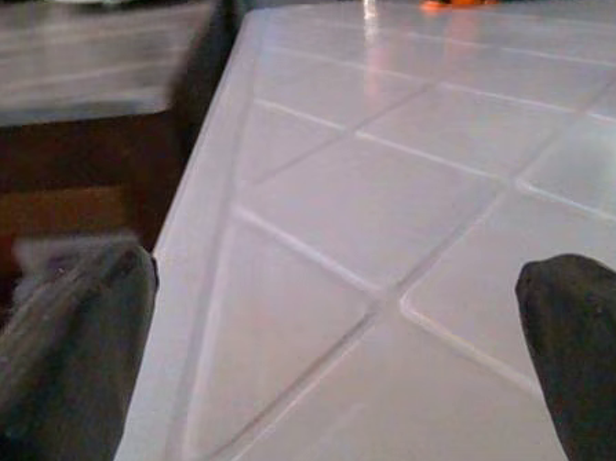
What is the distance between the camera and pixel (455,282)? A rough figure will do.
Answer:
Roughly 21 cm from the viewpoint.
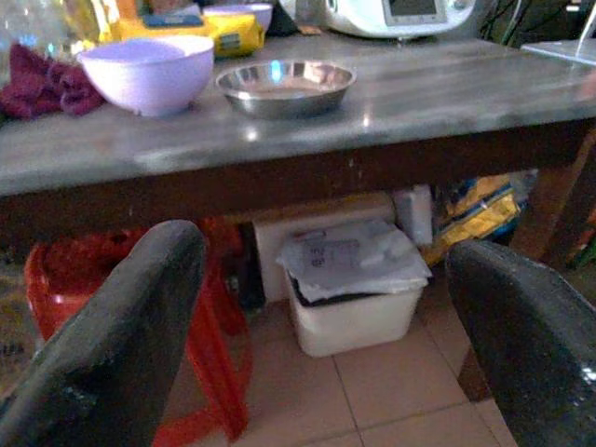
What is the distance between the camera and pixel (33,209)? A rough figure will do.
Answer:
Roughly 33 cm from the viewpoint.
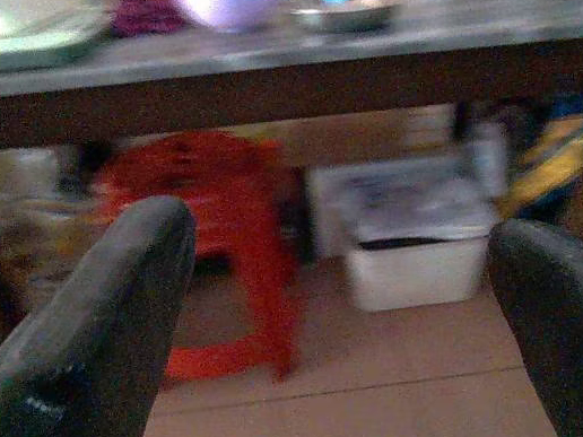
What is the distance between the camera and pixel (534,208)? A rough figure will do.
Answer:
Roughly 105 cm from the viewpoint.
